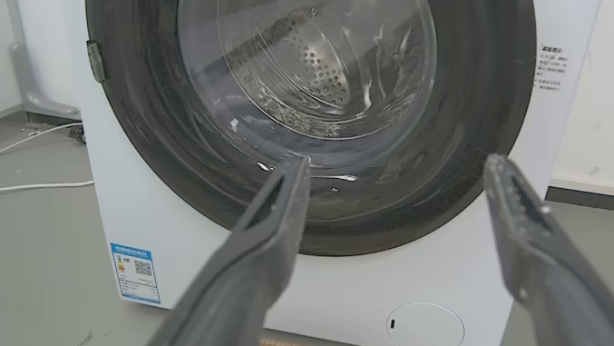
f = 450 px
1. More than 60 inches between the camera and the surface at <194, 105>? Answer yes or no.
No.
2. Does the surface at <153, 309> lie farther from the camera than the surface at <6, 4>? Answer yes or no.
No.
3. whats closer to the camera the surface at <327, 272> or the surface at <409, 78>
The surface at <409, 78>.
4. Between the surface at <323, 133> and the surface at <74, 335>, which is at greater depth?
The surface at <74, 335>.
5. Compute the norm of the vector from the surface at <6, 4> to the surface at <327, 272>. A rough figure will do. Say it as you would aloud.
Forty-eight inches.
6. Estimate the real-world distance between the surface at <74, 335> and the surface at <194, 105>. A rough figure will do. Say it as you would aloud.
Eighteen inches.
